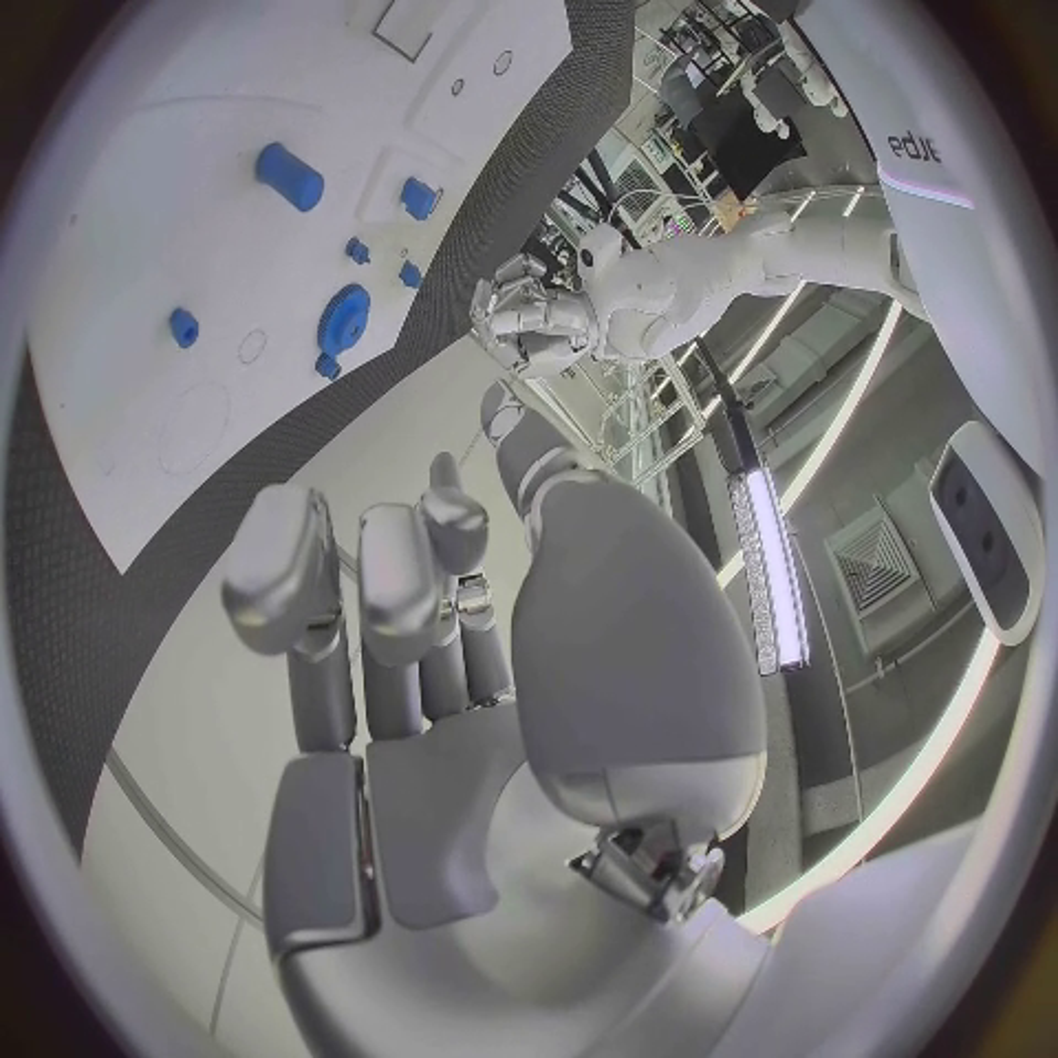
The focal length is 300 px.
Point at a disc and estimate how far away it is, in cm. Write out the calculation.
Location: (342, 320)
Opposite edges: (332, 355), (355, 286)
Size in the image = sqrt((355 - 332)**2 + (355 - 286)**2) = 73 px
Real size ~ 5.7 cm
Distance from the camera = focal length * real size / size in the image = 300 * 5.7 / 73 = 23.4 cm
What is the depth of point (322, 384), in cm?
27.9
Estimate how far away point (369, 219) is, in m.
0.17
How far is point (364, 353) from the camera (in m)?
0.33
